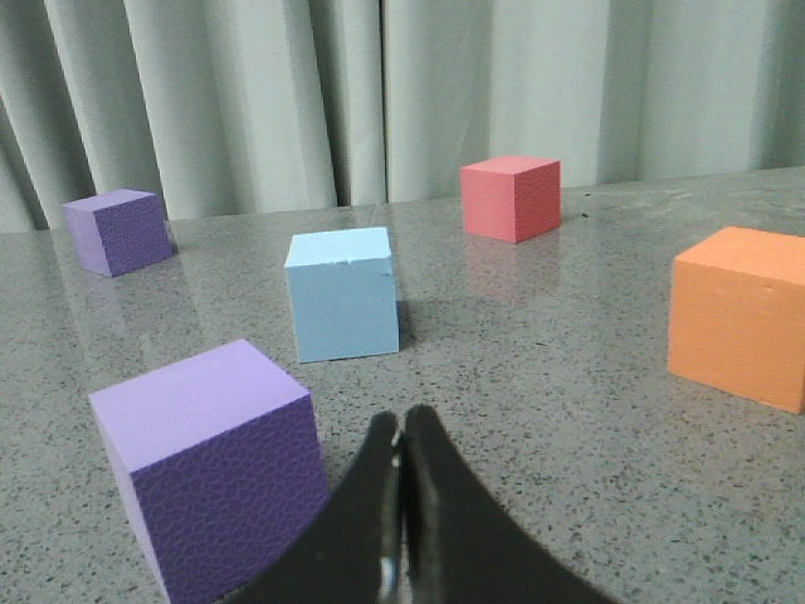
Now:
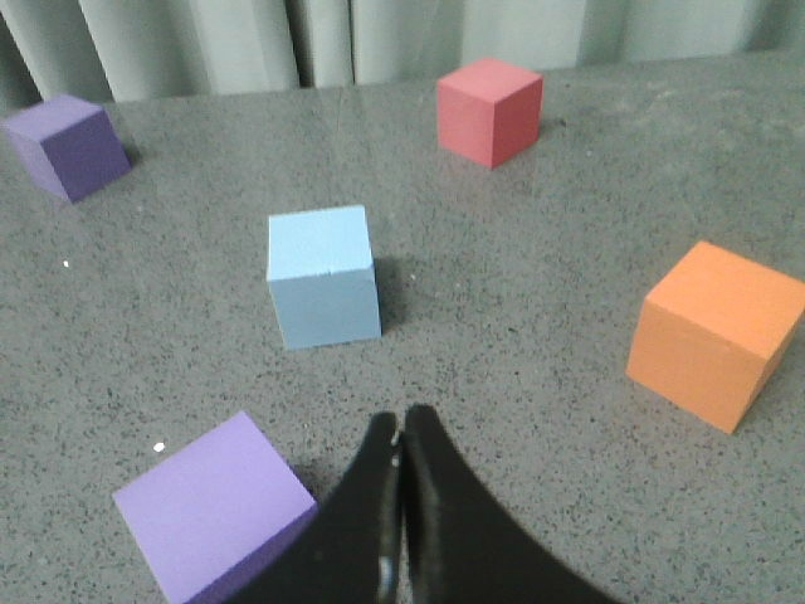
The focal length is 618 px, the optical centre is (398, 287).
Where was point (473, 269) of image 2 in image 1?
[498, 305]
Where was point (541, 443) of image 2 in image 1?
[576, 425]
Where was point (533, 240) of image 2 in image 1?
[560, 285]
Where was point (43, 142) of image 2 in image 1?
[96, 212]
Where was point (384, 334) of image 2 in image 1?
[402, 350]
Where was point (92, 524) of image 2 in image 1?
[61, 497]
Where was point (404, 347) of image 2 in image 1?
[423, 359]
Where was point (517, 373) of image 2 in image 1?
[546, 374]
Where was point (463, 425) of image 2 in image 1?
[486, 414]
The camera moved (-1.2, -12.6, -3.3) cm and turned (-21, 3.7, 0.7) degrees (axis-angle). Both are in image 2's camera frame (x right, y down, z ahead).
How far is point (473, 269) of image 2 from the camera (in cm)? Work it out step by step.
Match in image 1: (498, 305)
Lens distortion: small
Corrected for the turn = (498, 305) rotated by (21, -3.7, -0.7) degrees = (460, 70)
Disparity in y = 70 - 269 = -199 px
Pixels from centre = 70 - 287 = -217 px
Depth = (focal length · move down - pixels from centre · move ahead) / disparity = (618 · (-12.6) - (-217) · (-3.3)) / (-199) = (-7786.8 - 716.1) / (-199) = -8502.9 / (-199) = 42.7 cm
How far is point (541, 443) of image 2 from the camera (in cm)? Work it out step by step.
Match in image 1: (576, 425)
Lens distortion: small
Corrected for the turn = (576, 425) rotated by (21, -3.7, -0.7) degrees = (531, 193)
Disparity in y = 193 - 443 = -250 px
Pixels from centre = 193 - 287 = -94 px
Depth = (focal length · move down - pixels from centre · move ahead) / disparity = (618 · (-12.6) - (-94) · (-3.3)) / (-250) = (-7786.8 - 310.2) / (-250) = -8097 / (-250) = 32.4 cm
